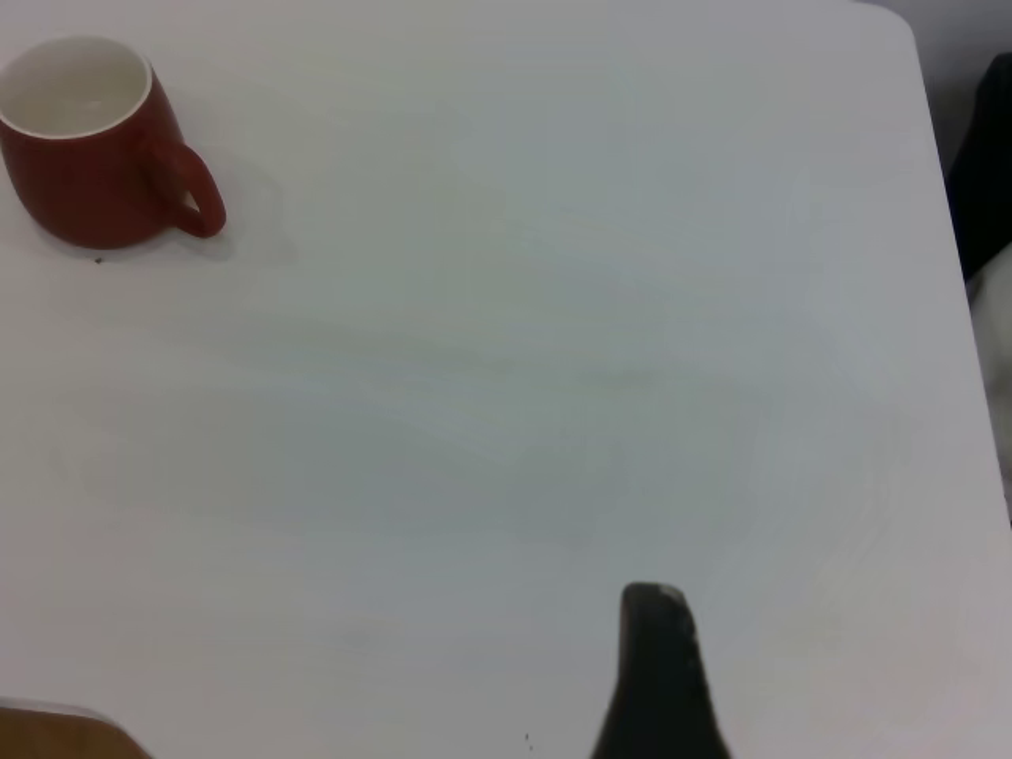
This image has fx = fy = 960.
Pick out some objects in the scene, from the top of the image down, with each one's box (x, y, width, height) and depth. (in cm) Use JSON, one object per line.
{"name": "red mug", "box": [0, 36, 226, 214], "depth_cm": 48.8}
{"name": "black fabric", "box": [947, 54, 65, 226], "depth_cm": 75.0}

